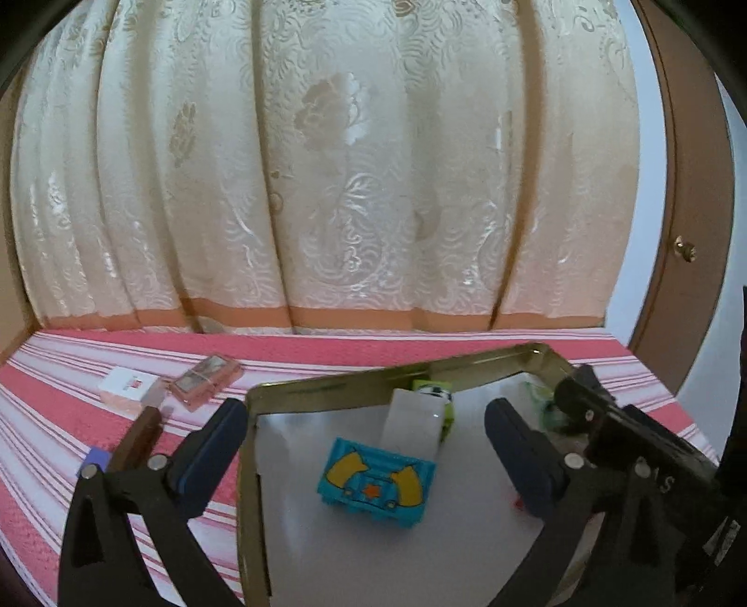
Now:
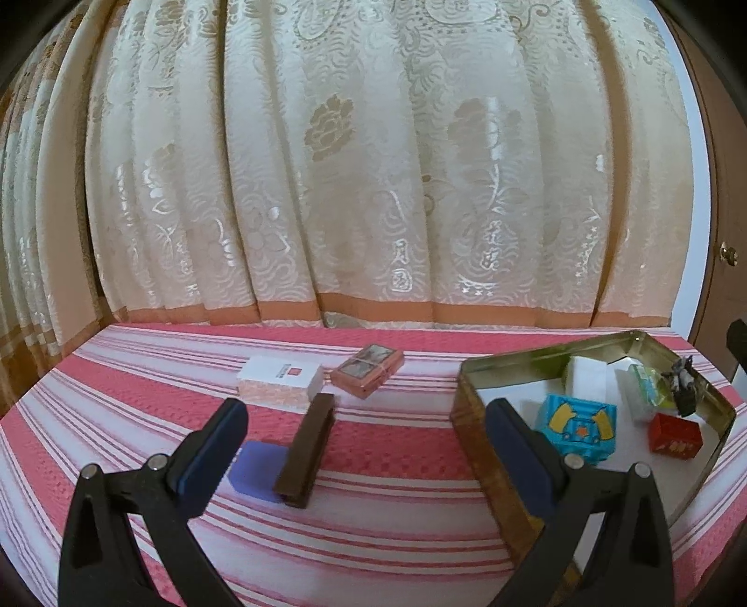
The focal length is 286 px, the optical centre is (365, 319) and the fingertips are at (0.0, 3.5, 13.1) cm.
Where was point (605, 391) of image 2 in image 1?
[437, 437]
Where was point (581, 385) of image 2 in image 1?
[397, 427]
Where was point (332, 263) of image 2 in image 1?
[195, 269]
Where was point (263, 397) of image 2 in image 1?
[118, 406]
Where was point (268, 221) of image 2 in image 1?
[130, 235]
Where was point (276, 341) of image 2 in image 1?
[148, 348]
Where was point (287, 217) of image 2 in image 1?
[145, 231]
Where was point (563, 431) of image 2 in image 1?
[345, 485]
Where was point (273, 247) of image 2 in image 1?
[137, 260]
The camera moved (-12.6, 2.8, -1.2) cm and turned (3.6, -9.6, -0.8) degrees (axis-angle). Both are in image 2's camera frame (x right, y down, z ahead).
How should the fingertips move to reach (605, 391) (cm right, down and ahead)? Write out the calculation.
In image 1: (437, 437)
Lens distortion: too large to triangulate
Depth by eye ~ 16.6 cm
Right of the camera ~ 19.7 cm
Down from the camera ~ 5.9 cm
Offset = (right, down, depth) - fingertips = (19.7, 5.9, 16.6) - (0.0, 3.5, 13.1) = (19.7, 2.4, 3.5) cm
Between the fingers? no
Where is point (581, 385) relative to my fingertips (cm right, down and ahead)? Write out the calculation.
In image 1: (397, 427)
Lens distortion: too large to triangulate
Depth by eye ~ 17.5 cm
Right of the camera ~ 17.3 cm
Down from the camera ~ 5.3 cm
Offset = (right, down, depth) - fingertips = (17.3, 5.3, 17.5) - (0.0, 3.5, 13.1) = (17.3, 1.8, 4.4) cm
Between the fingers? no
